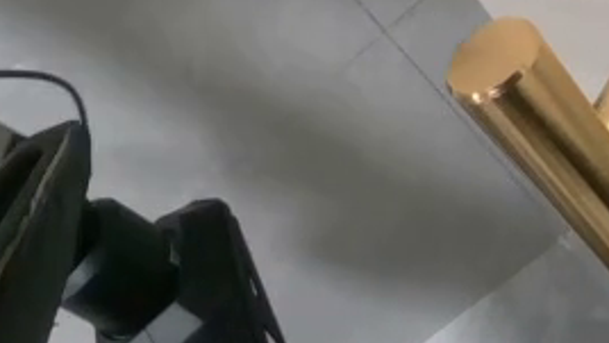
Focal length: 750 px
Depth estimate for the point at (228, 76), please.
about 68.0 cm
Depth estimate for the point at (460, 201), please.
about 81.1 cm
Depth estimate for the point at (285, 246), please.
about 85.1 cm
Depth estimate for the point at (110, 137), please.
about 73.3 cm
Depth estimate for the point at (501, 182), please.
about 80.4 cm
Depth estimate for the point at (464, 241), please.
about 86.0 cm
